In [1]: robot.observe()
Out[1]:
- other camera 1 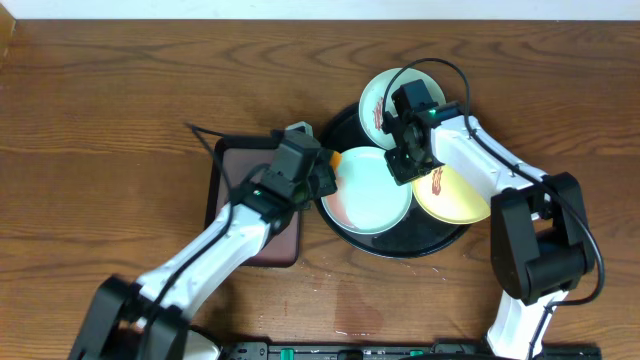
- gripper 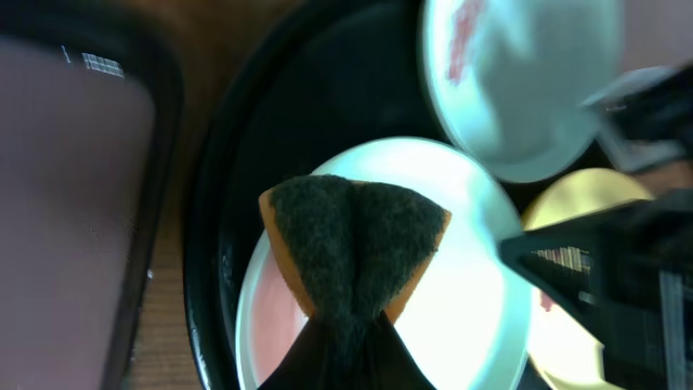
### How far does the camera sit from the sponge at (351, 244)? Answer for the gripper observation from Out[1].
10.5 cm

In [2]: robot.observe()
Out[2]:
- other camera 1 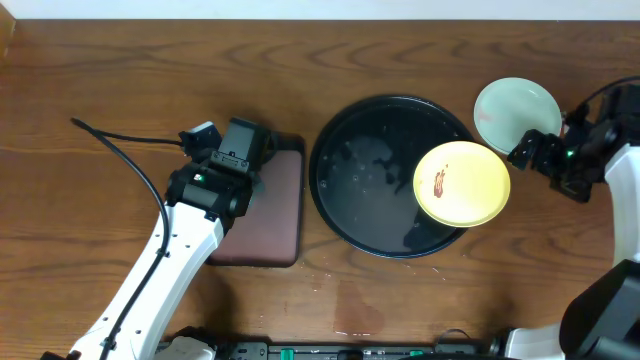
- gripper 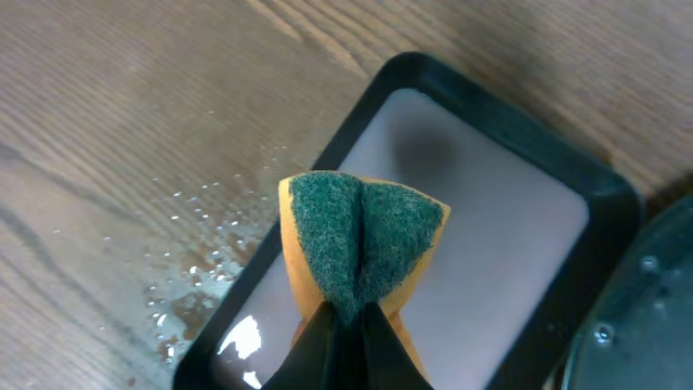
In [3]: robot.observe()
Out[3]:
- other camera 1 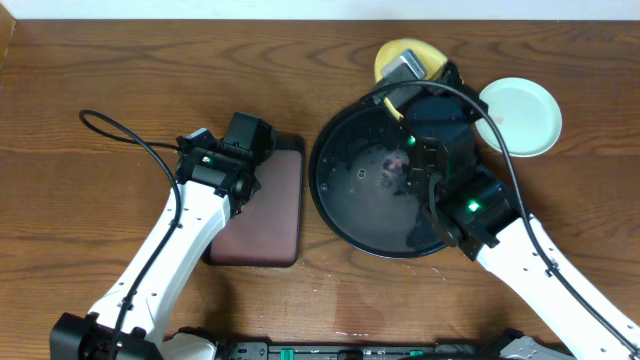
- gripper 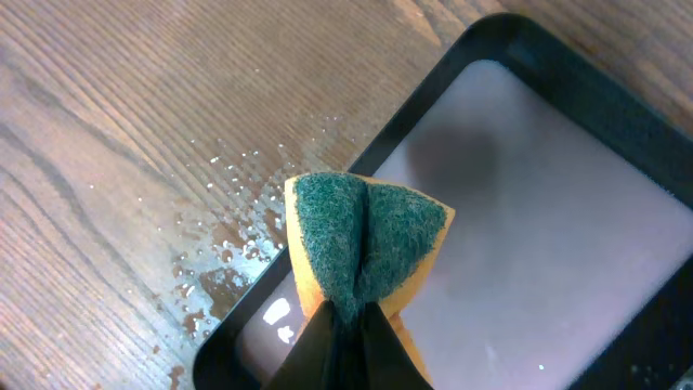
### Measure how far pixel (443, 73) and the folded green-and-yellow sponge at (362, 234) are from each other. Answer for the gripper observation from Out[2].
16.4 cm

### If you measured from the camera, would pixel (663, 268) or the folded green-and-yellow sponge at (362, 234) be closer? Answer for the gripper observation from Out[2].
The folded green-and-yellow sponge at (362, 234)

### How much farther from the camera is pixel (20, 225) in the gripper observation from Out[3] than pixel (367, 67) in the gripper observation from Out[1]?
4.7 cm

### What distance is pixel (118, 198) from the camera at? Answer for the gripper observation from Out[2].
26.1 cm

